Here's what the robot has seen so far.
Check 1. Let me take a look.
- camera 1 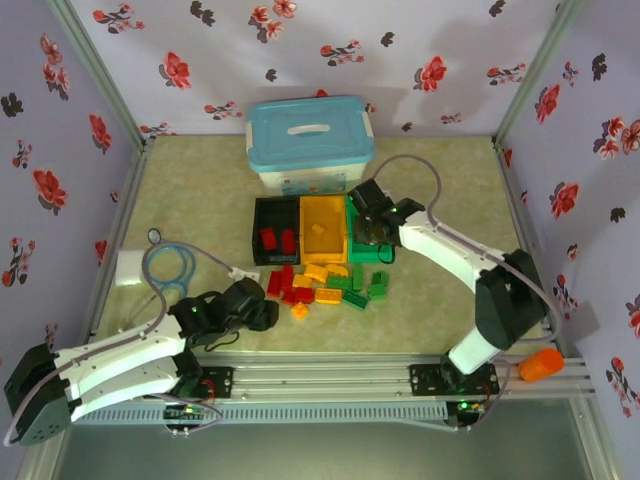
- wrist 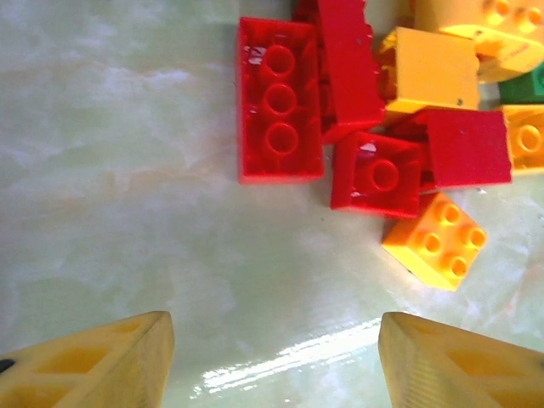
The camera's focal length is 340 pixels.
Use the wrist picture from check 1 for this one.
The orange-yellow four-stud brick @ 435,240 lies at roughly 5.6 inches from the camera.
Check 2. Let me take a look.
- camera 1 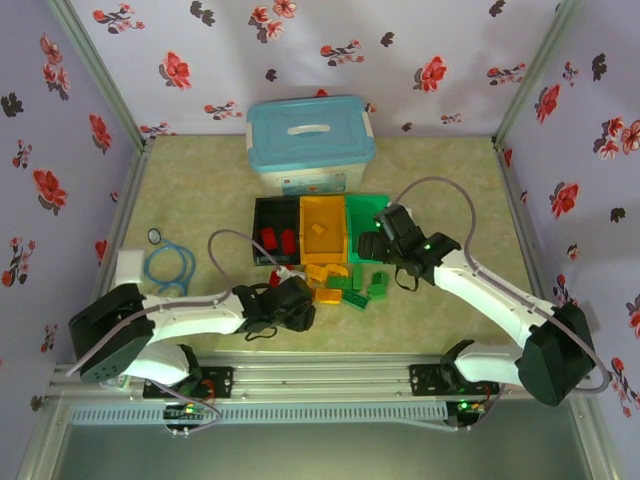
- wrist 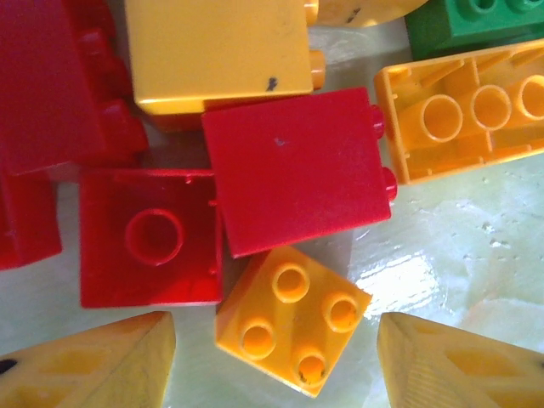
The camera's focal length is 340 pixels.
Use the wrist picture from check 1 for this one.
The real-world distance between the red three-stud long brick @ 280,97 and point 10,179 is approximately 4.3 inches.
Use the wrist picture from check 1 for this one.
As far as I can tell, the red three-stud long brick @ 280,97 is 5.3 inches from the camera.
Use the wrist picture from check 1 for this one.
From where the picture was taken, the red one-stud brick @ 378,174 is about 5.5 inches away.
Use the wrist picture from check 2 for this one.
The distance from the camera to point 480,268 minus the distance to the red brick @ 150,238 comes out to 1.5 inches.
